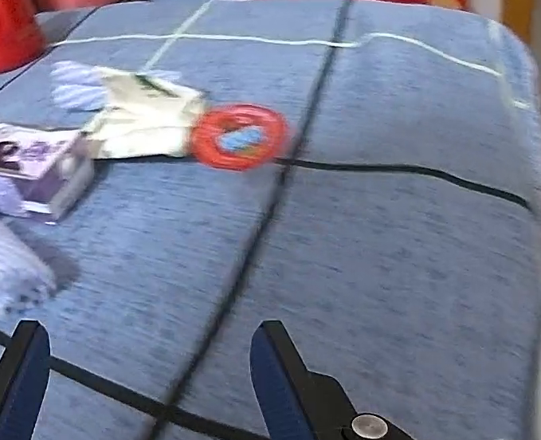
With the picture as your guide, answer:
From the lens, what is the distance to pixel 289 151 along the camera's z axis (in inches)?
11.78

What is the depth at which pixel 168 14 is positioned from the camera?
19.63 inches

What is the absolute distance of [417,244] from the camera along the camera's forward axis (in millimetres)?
232

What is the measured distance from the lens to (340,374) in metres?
0.187

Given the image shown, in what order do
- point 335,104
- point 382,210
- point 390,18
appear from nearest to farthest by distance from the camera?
point 382,210 < point 335,104 < point 390,18

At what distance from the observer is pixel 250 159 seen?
9.15 inches

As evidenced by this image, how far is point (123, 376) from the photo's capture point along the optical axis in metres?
0.192

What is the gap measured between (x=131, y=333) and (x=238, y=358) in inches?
2.00

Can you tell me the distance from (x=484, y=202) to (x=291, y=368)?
0.192 m

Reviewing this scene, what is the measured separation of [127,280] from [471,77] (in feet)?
0.969

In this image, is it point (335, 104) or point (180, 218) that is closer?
point (180, 218)

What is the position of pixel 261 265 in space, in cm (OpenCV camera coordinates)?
(-0.4, 2.1, 23.5)

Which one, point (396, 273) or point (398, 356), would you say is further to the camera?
point (396, 273)

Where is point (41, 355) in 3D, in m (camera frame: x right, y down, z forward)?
(-0.051, 0.032, 0.100)

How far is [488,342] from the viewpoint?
0.625 ft

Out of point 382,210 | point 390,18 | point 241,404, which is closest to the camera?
point 241,404

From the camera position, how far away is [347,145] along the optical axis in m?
0.294

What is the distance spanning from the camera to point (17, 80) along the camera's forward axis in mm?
430

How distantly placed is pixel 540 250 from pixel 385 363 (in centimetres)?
11.7

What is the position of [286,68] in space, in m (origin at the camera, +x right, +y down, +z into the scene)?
(0.016, -0.118, 0.377)

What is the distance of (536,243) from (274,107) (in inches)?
7.70

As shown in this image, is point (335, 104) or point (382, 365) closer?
point (382, 365)

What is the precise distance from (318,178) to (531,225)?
12.6 cm
